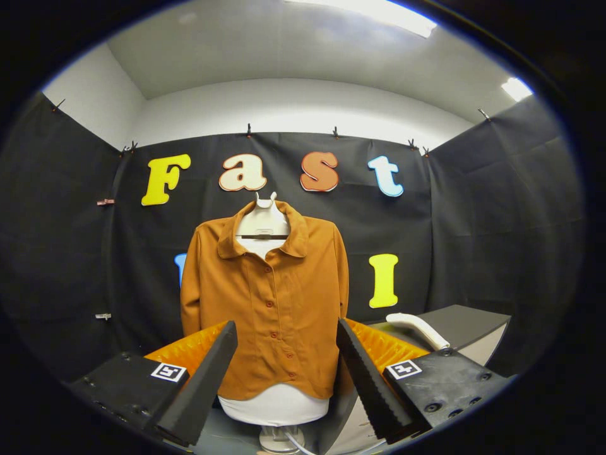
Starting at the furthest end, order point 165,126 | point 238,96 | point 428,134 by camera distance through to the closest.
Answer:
point 428,134, point 238,96, point 165,126

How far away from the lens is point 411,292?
98.3 cm

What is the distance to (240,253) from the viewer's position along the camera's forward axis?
46.5 centimetres

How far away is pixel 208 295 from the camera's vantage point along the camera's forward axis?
0.437 metres

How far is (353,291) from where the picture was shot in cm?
94.7

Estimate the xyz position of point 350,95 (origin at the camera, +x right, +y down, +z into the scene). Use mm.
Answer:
(418, -1250, 1345)

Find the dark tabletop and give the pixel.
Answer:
[472,322]

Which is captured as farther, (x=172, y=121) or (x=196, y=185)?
(x=172, y=121)

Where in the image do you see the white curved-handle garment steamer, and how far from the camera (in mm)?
(418, 330), 422 mm

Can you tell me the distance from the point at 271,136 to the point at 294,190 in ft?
1.318

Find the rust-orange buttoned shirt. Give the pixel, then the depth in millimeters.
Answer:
(270, 309), 455 millimeters

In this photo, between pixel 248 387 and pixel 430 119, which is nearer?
pixel 248 387

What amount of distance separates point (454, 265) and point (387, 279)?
434 millimetres

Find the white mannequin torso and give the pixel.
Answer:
(274, 404)

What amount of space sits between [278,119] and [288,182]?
554 millimetres

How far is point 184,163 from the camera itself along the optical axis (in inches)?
35.98

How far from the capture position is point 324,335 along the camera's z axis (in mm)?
448

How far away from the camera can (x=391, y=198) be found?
3.539ft

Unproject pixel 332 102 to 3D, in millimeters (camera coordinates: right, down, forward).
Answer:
(241, -1079, 1281)

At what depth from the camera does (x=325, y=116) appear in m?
1.217

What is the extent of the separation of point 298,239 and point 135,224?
2.940ft
